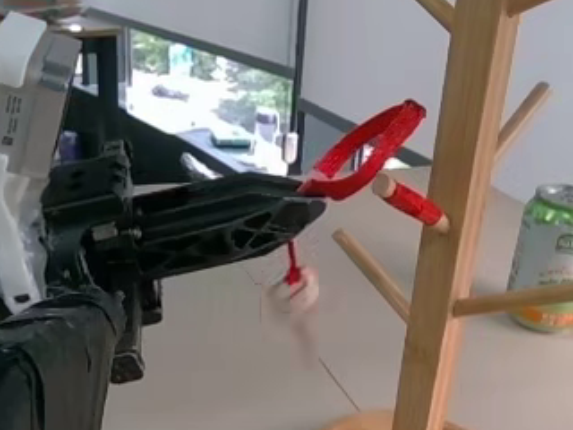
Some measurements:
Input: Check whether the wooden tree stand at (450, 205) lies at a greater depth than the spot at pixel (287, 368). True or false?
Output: false
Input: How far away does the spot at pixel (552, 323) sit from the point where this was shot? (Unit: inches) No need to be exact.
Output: 22
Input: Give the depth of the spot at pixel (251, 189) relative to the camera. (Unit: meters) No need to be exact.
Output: 0.26
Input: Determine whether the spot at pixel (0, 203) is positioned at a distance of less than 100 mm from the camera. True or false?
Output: false
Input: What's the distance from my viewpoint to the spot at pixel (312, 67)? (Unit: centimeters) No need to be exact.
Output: 130
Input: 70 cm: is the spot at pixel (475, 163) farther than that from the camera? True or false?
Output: false
